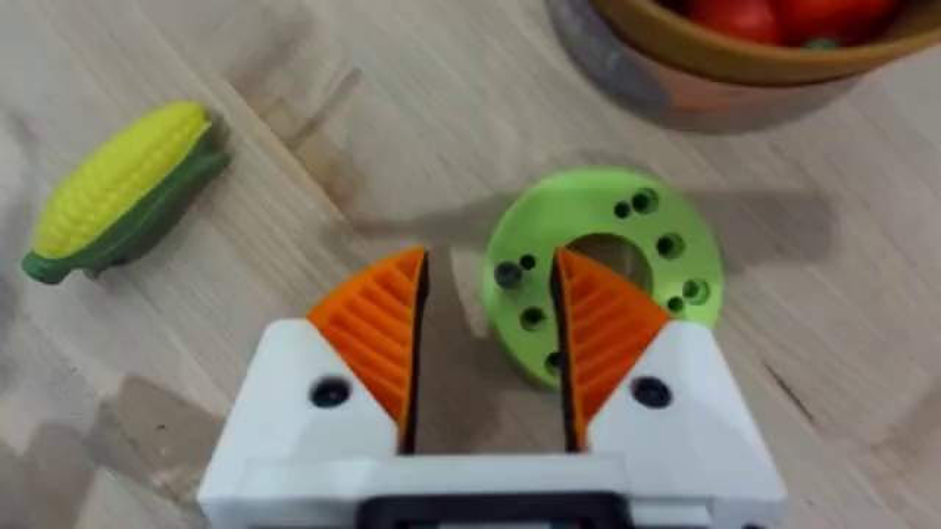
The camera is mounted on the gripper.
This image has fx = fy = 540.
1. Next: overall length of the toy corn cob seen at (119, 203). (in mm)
93mm
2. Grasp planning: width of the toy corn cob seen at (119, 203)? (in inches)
1.7in
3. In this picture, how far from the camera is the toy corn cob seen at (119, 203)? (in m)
0.204m
